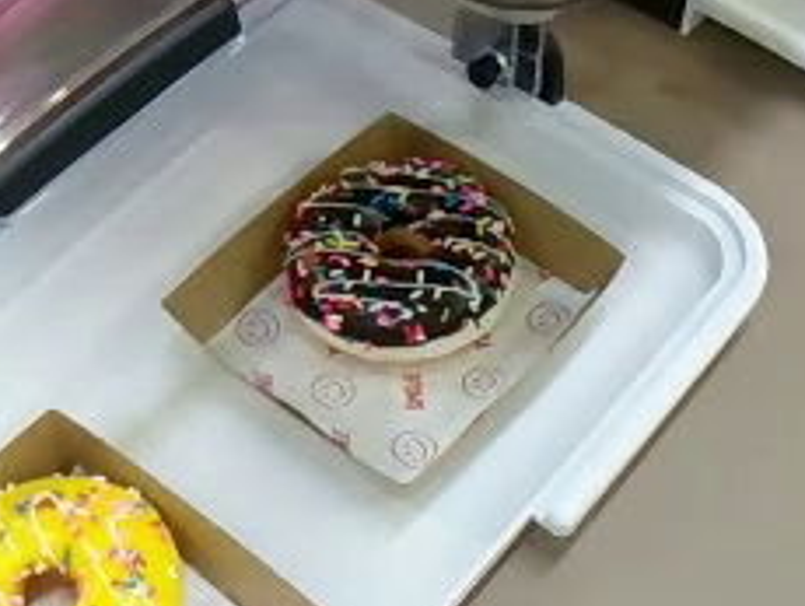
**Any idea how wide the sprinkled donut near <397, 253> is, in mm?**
Looks like 90mm.

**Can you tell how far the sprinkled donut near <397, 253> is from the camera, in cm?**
I'd estimate 49.7cm.

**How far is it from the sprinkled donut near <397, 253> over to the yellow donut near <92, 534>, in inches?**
I'd say 6.4in.

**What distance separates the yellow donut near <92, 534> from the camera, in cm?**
It's about 44.3cm away.

